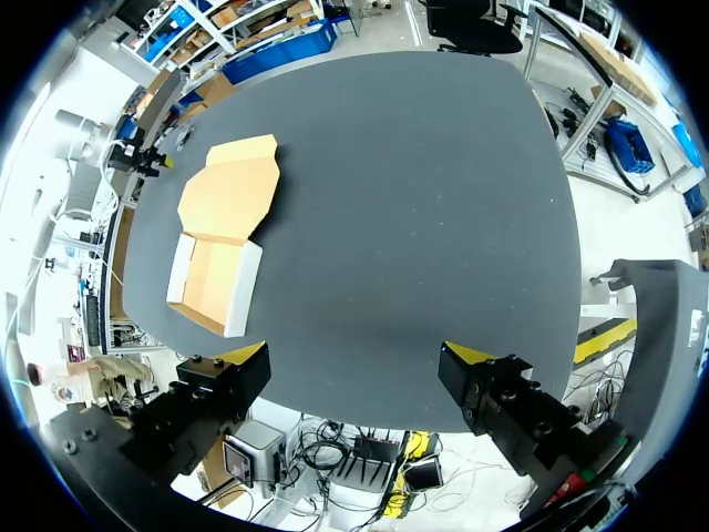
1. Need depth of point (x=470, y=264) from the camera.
Approximately 25.7 cm.
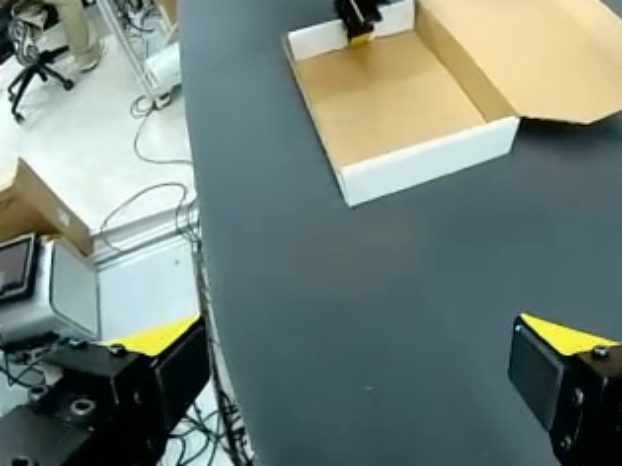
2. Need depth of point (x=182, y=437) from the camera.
Approximately 87.5 cm.
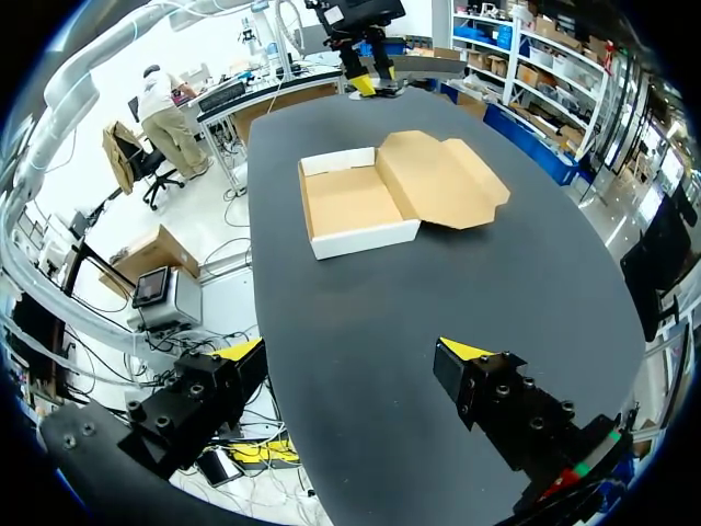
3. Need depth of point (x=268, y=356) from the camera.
Approximately 24.2 cm.
